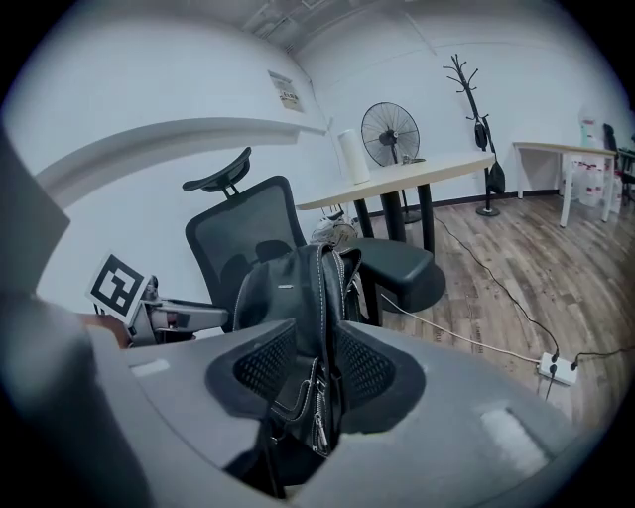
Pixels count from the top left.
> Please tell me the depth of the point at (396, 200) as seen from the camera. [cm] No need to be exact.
It's about 52 cm away.
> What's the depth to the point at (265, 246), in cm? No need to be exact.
Around 56 cm.
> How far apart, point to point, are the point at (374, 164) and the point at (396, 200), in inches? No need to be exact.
Looks like 62 in.
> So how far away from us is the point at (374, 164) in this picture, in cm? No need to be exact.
171 cm from the camera.
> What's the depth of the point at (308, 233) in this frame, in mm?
Its depth is about 1529 mm.
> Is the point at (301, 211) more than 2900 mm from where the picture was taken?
no
